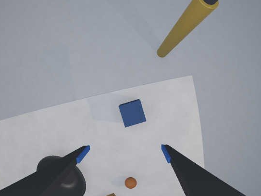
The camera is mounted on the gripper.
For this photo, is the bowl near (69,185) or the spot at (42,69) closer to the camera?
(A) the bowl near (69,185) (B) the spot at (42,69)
(A) the bowl near (69,185)

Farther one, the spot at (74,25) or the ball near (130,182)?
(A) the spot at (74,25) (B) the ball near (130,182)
(A) the spot at (74,25)

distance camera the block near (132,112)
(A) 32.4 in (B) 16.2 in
(B) 16.2 in

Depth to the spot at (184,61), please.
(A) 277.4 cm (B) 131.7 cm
(B) 131.7 cm

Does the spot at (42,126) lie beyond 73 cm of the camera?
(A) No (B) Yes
(A) No

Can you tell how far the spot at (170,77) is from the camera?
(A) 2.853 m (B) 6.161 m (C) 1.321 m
(C) 1.321 m

